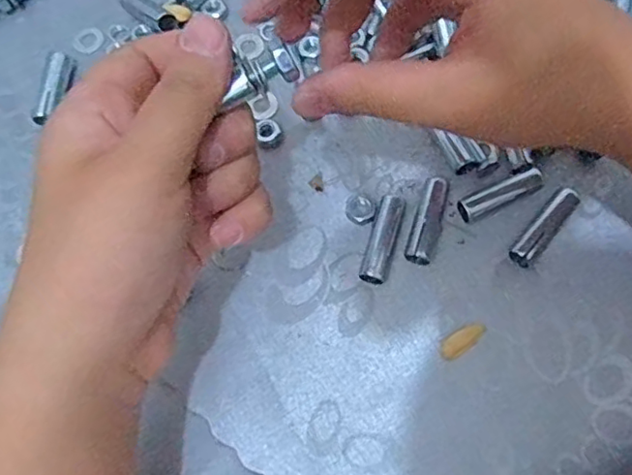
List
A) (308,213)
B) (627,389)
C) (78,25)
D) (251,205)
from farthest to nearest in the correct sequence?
1. (78,25)
2. (308,213)
3. (627,389)
4. (251,205)

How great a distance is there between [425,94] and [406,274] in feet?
0.317

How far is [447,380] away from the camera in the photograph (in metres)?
0.244

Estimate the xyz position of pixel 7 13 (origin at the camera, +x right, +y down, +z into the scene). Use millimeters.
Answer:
(-167, -122, 333)

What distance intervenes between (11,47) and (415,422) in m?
0.280

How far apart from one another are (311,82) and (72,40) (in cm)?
18.7

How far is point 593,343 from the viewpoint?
24.3 centimetres

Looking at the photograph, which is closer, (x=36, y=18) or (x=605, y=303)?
(x=605, y=303)

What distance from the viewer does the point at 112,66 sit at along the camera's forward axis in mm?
205

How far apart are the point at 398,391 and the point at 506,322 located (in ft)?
0.177

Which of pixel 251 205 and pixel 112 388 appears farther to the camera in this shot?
pixel 251 205

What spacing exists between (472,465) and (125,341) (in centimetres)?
14.1

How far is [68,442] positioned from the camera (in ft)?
0.600

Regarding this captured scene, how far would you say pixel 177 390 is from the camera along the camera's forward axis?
0.253 metres

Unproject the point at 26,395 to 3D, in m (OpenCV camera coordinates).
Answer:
(-0.080, 0.044, 0.175)

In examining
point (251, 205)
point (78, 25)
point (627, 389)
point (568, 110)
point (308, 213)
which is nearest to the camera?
point (568, 110)

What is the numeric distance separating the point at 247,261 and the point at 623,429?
170 mm

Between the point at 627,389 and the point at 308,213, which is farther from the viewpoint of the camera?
the point at 308,213

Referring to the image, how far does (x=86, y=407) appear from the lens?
182mm

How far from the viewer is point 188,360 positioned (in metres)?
0.255

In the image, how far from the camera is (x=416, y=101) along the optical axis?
188 mm

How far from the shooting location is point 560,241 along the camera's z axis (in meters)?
0.260

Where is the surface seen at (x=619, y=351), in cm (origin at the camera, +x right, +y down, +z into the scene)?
(12.6, 4.7, 24.1)
